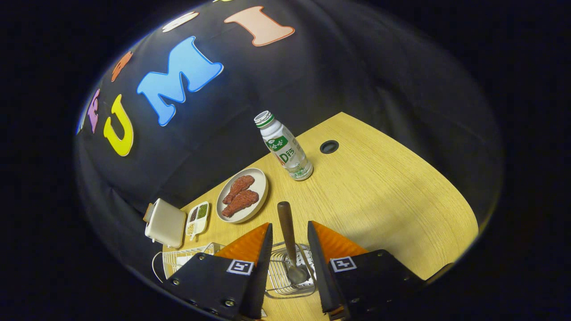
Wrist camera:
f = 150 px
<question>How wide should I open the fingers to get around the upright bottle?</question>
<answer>Around 5.9 centimeters</answer>
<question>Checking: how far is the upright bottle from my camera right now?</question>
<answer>Around 28.1 centimeters</answer>
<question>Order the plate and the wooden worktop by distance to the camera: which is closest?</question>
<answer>The wooden worktop</answer>
